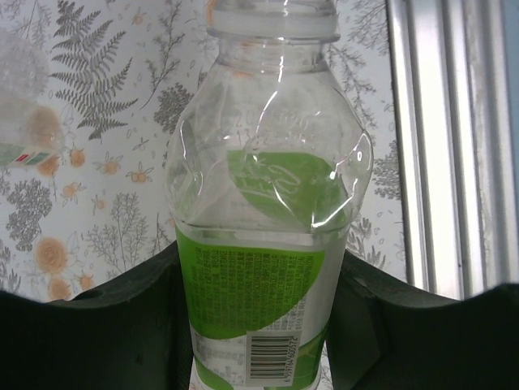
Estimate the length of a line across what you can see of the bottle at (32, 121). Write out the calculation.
Actual size ≈ 13.8 cm
Opposite edges: (32, 45), (32, 166)
Size in the image = 166 - 45 = 121 px
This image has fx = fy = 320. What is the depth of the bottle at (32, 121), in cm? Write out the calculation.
Distance from the camera = focal length · actual size / size in the image = 320 · 13.8 / 121 = 36.5 cm
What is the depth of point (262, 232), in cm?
7.8
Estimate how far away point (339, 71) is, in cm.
29.4
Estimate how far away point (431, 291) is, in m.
0.29
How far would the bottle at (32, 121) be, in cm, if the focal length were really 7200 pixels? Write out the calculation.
Distance from the camera = focal length · actual size / size in the image = 7200 · 13.8 / 121 = 821.2 cm
